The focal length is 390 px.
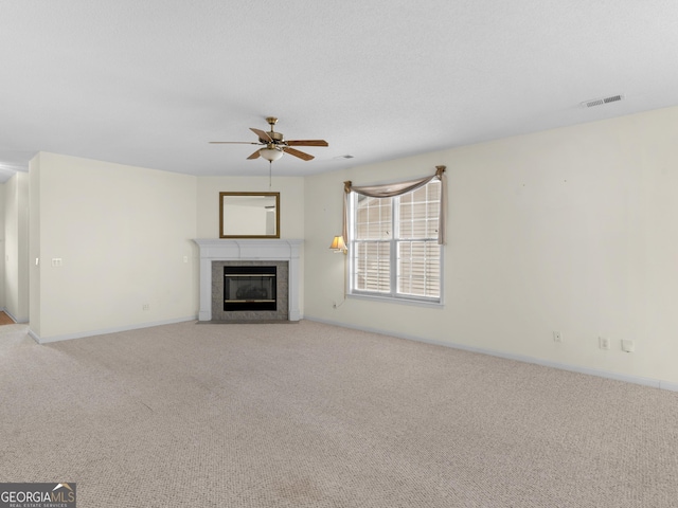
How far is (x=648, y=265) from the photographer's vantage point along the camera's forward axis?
375 cm

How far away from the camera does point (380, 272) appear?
608 centimetres

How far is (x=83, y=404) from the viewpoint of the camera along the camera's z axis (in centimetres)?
326

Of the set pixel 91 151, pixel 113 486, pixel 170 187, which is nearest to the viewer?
pixel 113 486

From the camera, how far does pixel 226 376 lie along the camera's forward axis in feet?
13.1

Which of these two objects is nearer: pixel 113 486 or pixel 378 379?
pixel 113 486

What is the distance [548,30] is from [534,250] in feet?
8.78

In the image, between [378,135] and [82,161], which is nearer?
[378,135]

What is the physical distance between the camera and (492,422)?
2.93 m

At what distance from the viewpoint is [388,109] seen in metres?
3.72

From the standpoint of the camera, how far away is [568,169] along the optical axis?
13.8 ft

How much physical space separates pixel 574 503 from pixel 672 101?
3536mm

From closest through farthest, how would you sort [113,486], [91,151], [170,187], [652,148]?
[113,486] < [652,148] < [91,151] < [170,187]

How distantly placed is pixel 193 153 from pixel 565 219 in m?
4.78

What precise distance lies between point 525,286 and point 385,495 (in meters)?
3.27

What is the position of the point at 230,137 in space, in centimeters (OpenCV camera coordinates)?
(-129, -139, 461)

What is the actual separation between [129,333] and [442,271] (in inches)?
186

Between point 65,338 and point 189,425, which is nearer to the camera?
point 189,425

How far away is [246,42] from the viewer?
2.50 metres

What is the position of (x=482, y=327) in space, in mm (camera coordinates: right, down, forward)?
(1818, 932, 4895)

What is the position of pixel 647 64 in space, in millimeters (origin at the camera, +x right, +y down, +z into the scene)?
(2221, -1367, 2779)

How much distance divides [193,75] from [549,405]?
3.92 meters

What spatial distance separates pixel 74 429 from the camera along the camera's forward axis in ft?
9.25
